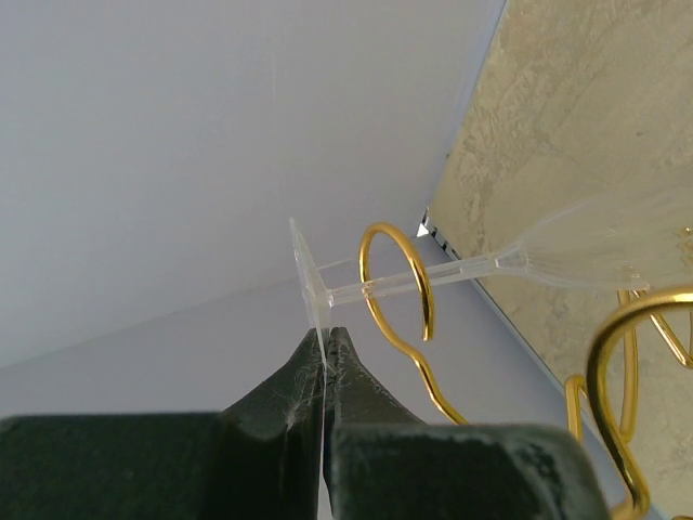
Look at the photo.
From the look of it, point 291,99 is forty-one centimetres from the camera.
The distance from point 571,375 to point 453,83 is thirty-seven centimetres.
From the look of it, point 220,355 is fifty-four centimetres from the camera.
Measured from the camera, point 360,111 is forty-six centimetres away.
The 3D distance between point 220,355 and point 447,362 comes to thirty centimetres.
Along the camera's viewing axis, point 447,362 is fifty-seven centimetres out.
Of point 453,83 and point 210,299, the one sitting further away is point 210,299.
